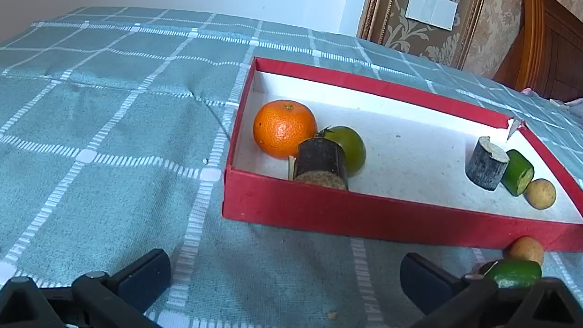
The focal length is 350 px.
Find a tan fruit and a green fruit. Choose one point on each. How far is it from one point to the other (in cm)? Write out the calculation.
Tan fruit: pixel (540, 192), depth ~ 25.1 cm
Green fruit: pixel (348, 147), depth ~ 22.0 cm
Gap across the image ~ 19.1 cm
Depth gap = 25.1 - 22.0 = 3.1 cm
Straight-line distance = sqrt(gap across the image**2 + depth gap**2) = sqrt(19.1**2 + 3.1**2) = 19.3 cm
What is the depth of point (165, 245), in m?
0.165
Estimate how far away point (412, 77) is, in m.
0.495
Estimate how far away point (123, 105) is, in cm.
26.9
